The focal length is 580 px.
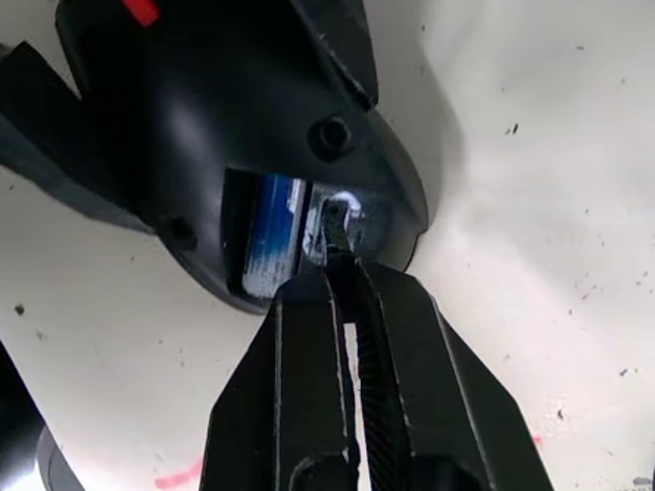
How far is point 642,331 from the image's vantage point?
0.143 meters

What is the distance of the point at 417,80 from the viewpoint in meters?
0.136

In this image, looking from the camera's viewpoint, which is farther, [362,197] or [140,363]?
[140,363]

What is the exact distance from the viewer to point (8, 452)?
0.307m

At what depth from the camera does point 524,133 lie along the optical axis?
135 mm

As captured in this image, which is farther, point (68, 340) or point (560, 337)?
point (68, 340)

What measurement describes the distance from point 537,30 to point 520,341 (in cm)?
7.4

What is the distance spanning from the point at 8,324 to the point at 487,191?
6.00 inches

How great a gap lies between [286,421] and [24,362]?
0.513 ft

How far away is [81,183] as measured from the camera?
4.77 inches

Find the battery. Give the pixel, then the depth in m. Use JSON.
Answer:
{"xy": [274, 228], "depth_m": 0.130}

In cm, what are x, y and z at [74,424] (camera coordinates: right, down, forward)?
(-8.5, 6.0, 18.7)

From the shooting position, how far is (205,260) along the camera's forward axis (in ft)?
0.433

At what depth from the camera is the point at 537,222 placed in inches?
5.50

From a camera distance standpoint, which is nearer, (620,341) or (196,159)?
(196,159)

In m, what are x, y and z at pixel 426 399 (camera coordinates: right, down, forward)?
(0.011, 0.017, 0.065)

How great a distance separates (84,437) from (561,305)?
154 mm

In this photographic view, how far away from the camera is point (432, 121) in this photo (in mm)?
138
